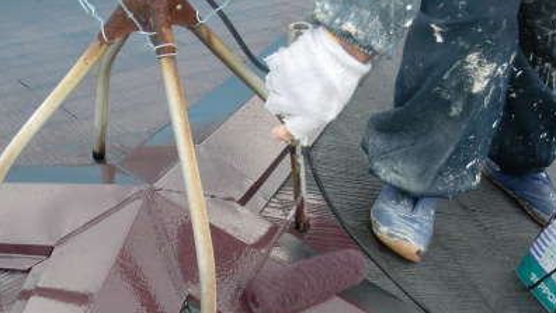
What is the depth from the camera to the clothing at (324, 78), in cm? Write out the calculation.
Opposite edges: (341, 43), (274, 136)
True size across the view ≈ 14.3 cm
Apparent size = sqrt((341 - 274)^2 + (136 - 43)^2) = 115 px
Focal length ≈ 990 px
Depth = focal length * true size / apparent size = 990 * 14.3 / 115 = 123.1 cm
